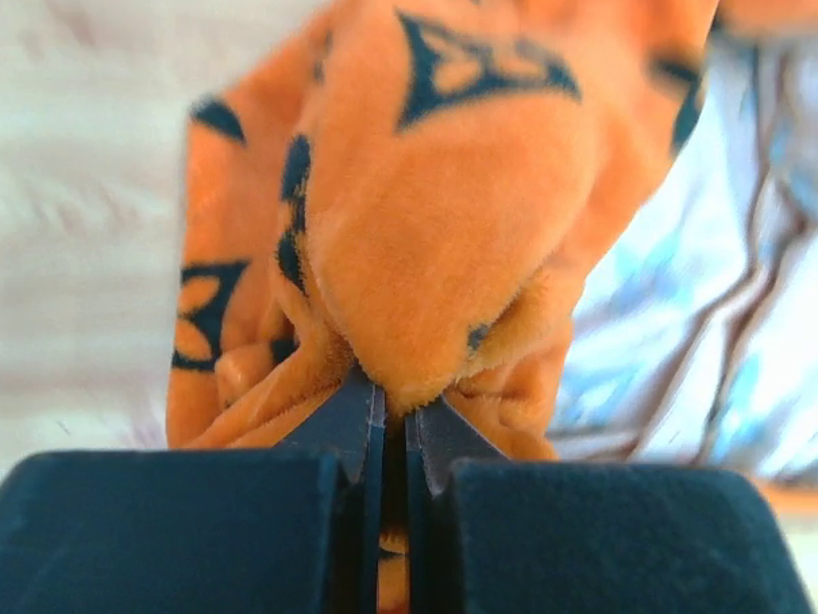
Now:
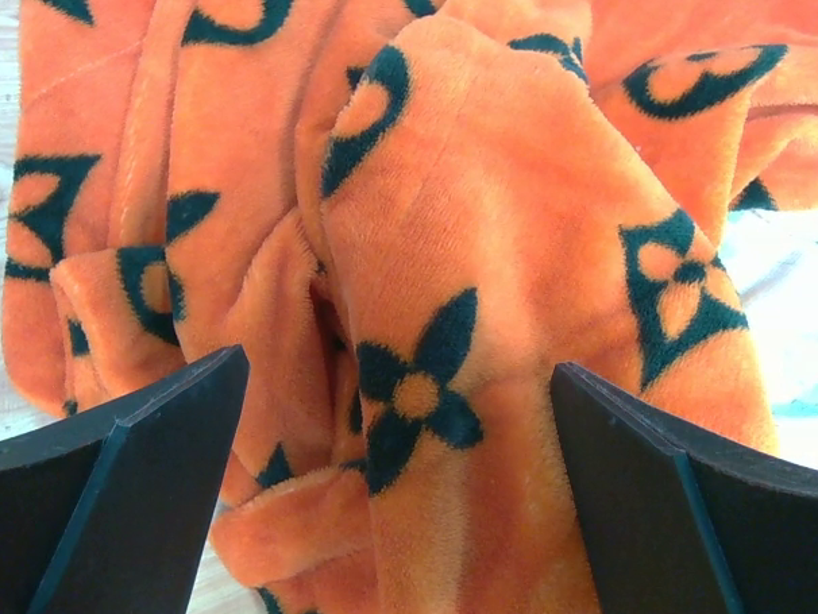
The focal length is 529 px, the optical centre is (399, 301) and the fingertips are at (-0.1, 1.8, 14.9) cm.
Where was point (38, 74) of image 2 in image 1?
[202, 189]
